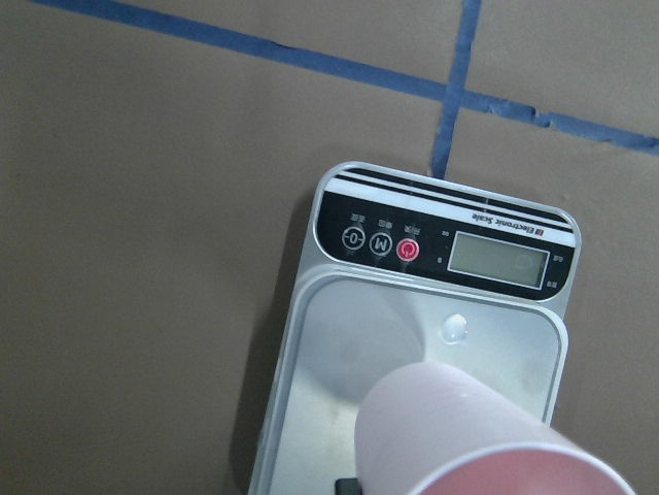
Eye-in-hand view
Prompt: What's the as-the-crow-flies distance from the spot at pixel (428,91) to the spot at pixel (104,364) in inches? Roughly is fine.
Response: ~9 inches

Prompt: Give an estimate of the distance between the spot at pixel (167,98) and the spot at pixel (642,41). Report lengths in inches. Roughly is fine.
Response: Estimated: 11 inches.

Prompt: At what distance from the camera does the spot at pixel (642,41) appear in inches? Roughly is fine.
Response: I'd estimate 11 inches.

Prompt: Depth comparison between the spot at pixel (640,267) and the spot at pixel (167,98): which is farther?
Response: The more distant is the spot at pixel (640,267).

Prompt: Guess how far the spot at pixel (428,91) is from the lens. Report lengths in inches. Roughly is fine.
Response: 10 inches.

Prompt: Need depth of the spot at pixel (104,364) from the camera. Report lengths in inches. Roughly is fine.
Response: Roughly 10 inches.

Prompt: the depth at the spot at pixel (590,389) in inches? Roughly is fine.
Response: Depth: 12 inches.

